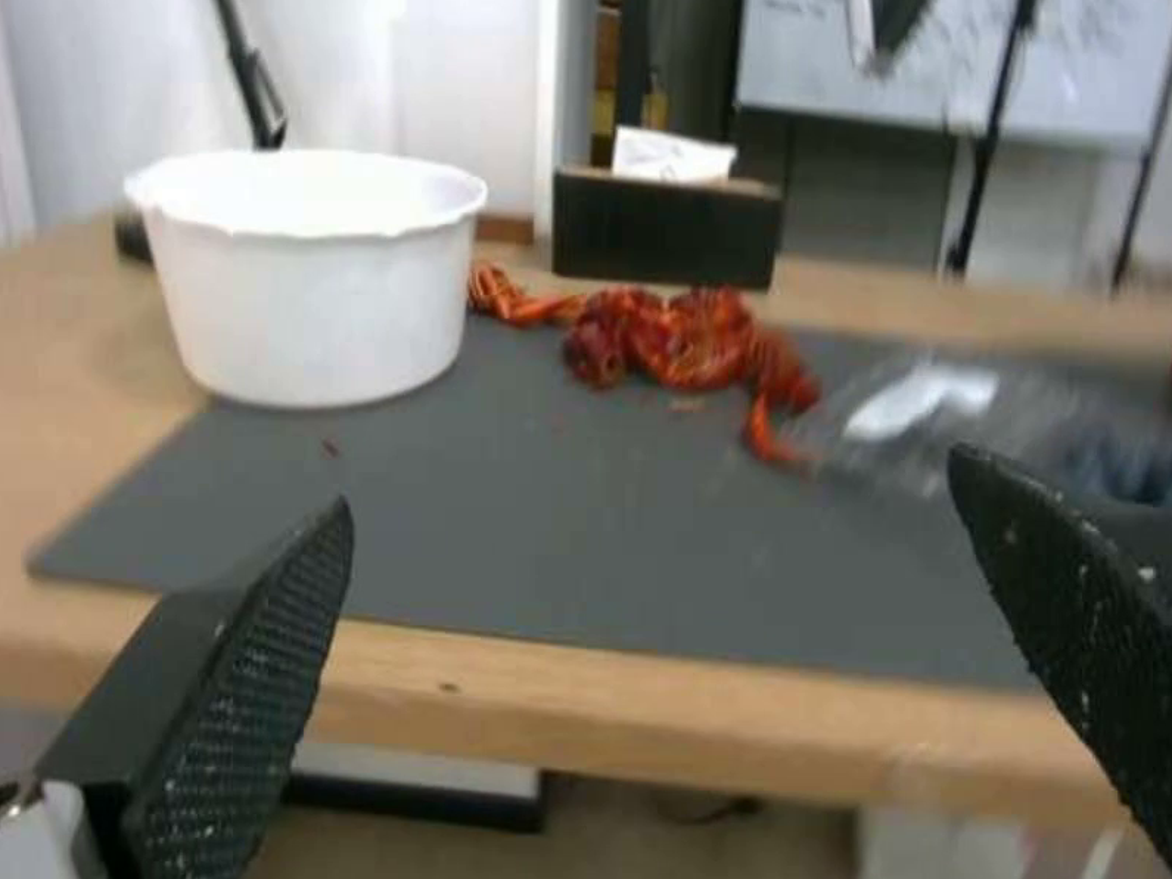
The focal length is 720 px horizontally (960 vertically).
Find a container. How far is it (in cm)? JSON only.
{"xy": [314, 267], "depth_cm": 39.6}
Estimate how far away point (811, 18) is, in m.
2.359
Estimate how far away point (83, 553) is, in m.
0.309
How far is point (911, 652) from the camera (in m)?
0.304
